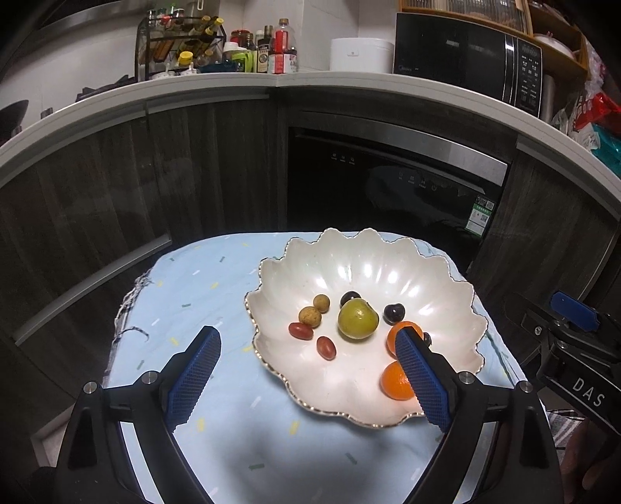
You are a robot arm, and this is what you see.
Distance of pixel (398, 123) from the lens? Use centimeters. I'd say 43 cm.
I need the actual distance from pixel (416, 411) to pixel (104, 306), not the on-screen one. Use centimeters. Roughly 68 cm.
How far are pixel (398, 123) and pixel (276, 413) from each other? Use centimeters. It's about 56 cm.
